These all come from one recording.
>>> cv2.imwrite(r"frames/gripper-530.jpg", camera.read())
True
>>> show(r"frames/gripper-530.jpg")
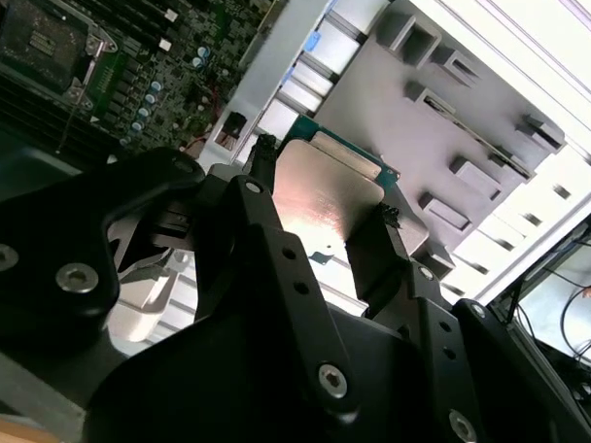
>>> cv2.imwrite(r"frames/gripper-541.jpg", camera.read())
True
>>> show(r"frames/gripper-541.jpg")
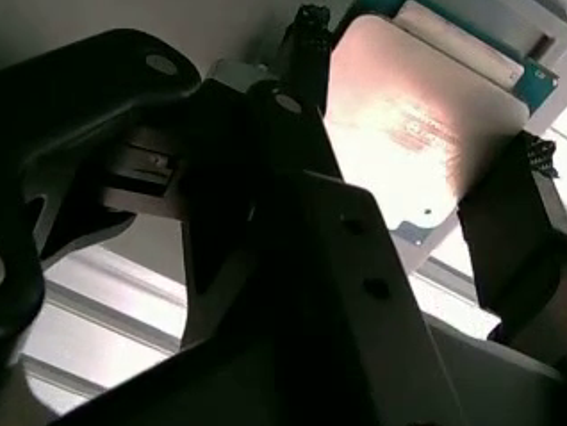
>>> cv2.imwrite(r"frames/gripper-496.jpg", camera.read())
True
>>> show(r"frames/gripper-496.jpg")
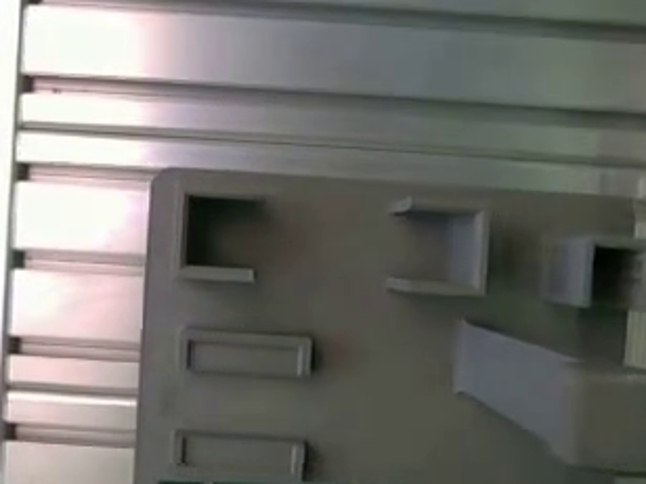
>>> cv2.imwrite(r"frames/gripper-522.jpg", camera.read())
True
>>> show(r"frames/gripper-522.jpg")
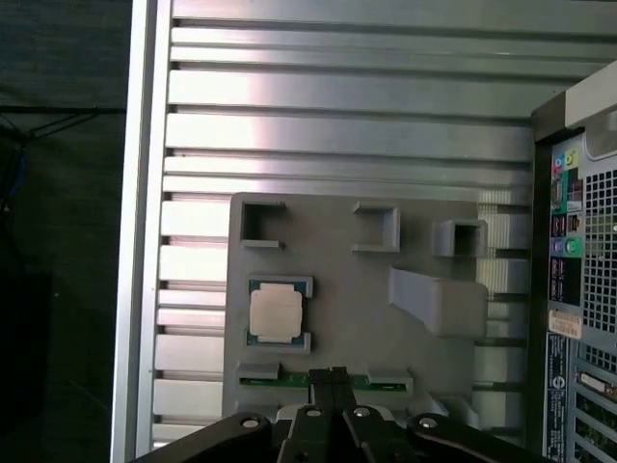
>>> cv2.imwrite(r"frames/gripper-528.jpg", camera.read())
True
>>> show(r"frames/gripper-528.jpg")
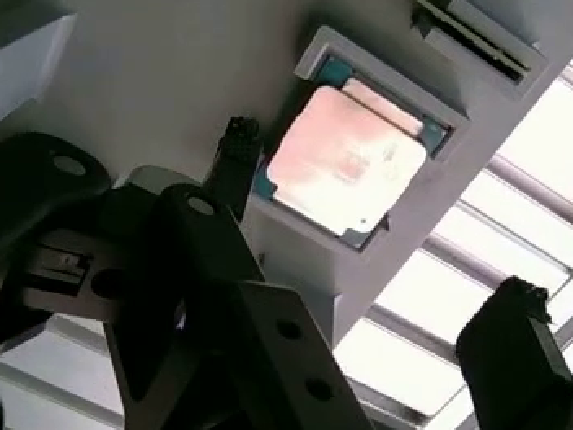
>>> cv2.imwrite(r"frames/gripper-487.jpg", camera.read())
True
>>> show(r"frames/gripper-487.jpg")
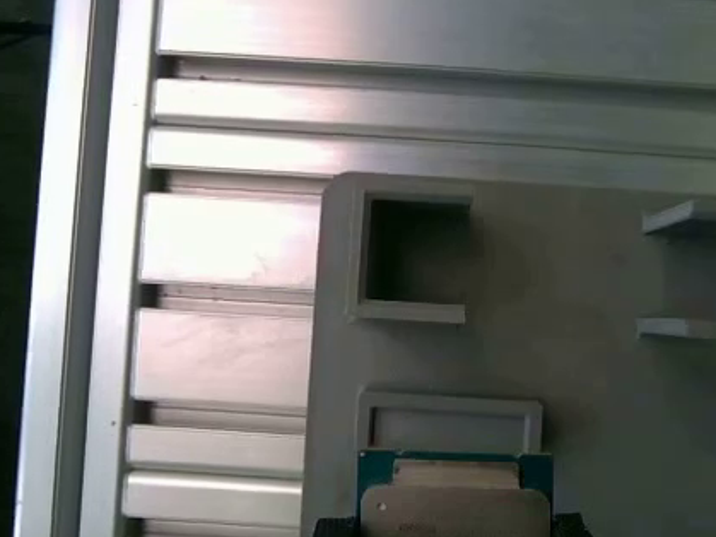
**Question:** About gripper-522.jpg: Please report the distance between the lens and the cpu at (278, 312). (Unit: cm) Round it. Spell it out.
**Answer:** Thirty-two centimetres.

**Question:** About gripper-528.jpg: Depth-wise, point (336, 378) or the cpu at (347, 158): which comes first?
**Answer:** Point (336, 378).

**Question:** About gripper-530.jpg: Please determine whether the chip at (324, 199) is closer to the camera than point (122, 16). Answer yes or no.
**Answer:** Yes.

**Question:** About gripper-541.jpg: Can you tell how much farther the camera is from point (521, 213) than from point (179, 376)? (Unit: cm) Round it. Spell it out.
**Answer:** Six centimetres.

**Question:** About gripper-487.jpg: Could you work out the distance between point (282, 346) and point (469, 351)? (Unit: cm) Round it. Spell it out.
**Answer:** Six centimetres.

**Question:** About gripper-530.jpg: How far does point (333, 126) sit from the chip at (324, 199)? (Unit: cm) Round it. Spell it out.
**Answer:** Twenty-three centimetres.

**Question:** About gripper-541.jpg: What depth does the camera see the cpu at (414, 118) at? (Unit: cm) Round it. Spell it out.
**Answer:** Fourteen centimetres.

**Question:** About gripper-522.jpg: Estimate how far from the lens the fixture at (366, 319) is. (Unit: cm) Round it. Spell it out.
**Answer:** Thirty-three centimetres.

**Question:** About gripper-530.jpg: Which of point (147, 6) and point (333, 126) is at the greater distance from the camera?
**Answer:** Point (333, 126).

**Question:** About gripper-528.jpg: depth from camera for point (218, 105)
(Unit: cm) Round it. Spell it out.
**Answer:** Twenty-two centimetres.

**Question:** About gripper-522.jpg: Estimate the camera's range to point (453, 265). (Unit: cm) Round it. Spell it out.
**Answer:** Thirty-four centimetres.

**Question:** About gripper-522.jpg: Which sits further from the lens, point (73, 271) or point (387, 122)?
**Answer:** Point (73, 271).

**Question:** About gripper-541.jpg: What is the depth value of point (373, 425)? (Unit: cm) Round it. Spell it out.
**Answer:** Six centimetres.

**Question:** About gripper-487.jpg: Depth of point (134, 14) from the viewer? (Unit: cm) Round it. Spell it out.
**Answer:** Twenty-four centimetres.

